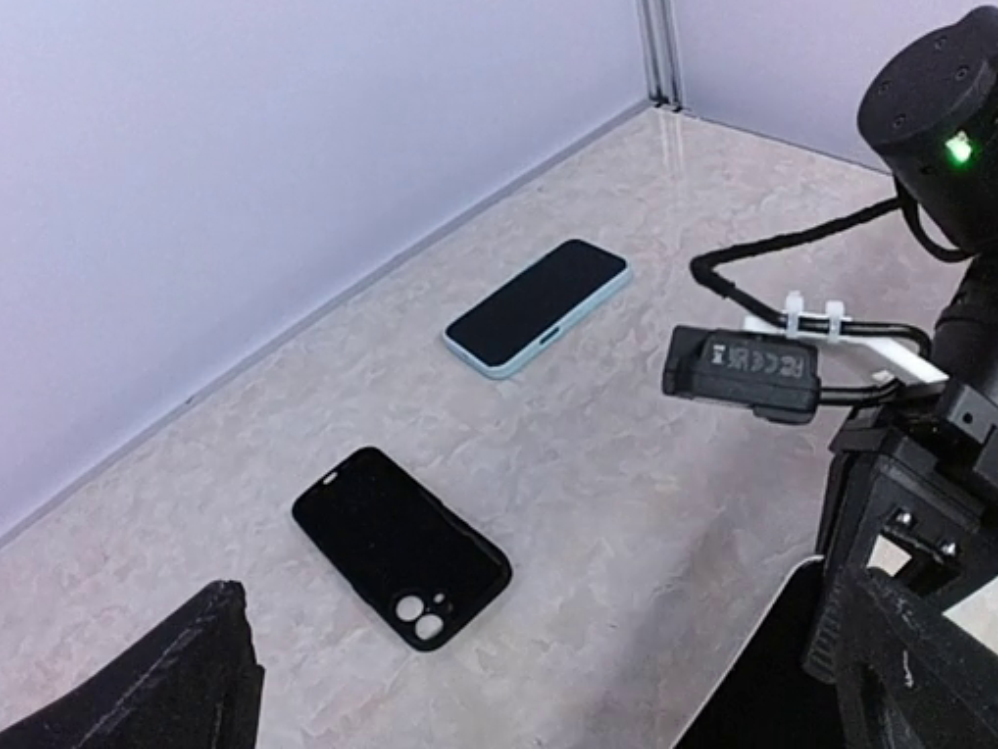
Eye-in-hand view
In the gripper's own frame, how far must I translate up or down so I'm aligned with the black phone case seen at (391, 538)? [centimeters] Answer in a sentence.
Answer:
The up/down offset of the black phone case seen at (391, 538) from the tool axis, in gripper coordinates, is 23.0 cm down.
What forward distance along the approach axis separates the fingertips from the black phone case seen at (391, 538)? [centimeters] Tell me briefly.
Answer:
Estimated 22.7 cm.
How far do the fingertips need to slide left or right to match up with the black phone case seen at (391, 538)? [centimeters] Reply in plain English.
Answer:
8.9 cm to the left to line up with the black phone case seen at (391, 538).
